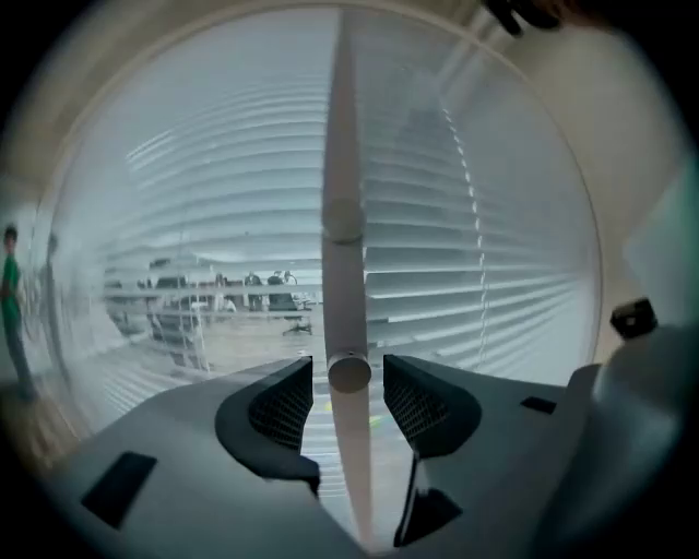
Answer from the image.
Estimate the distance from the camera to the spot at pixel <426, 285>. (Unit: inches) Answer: 6.2 inches
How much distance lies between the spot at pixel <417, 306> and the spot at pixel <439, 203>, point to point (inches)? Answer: 4.5 inches
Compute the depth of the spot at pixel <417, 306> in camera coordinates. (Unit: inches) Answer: 6.1 inches
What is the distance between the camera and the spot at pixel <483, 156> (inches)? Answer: 6.8 inches
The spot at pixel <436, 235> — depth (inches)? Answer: 6.2 inches
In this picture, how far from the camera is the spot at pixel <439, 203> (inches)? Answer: 6.3 inches
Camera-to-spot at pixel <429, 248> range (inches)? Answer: 6.2 inches
